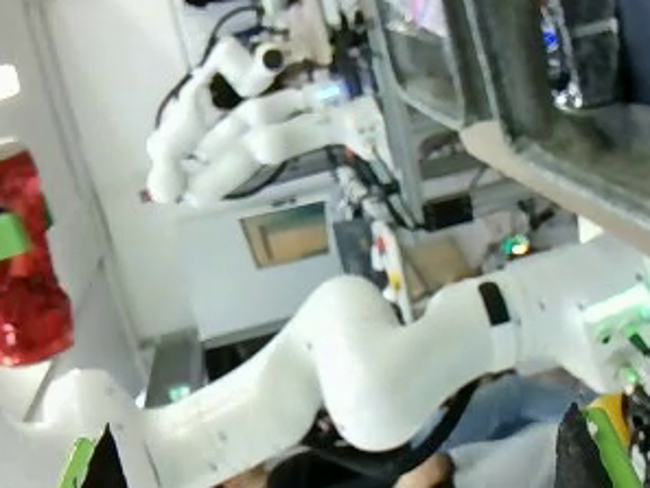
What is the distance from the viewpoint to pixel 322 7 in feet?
7.80

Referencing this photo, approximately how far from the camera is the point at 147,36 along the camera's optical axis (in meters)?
6.19

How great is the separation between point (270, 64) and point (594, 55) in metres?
1.97

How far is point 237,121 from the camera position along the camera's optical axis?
2.50 m

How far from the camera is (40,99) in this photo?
6004mm

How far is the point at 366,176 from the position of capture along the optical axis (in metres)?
2.74

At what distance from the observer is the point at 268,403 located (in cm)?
86.8

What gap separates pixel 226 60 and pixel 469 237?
99.0 cm

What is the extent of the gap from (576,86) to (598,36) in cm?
3.7

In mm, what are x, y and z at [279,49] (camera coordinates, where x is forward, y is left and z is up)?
(2395, 140, 594)

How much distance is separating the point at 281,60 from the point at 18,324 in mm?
2063

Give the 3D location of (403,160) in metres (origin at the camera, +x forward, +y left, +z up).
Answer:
(2.392, -0.237, 0.250)

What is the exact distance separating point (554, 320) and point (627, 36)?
0.45 meters

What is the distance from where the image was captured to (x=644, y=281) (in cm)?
86.4

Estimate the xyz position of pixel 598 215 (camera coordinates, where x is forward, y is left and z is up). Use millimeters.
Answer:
(641, -228, 23)

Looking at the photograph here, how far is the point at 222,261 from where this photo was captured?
5698 millimetres

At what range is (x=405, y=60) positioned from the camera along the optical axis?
909 millimetres
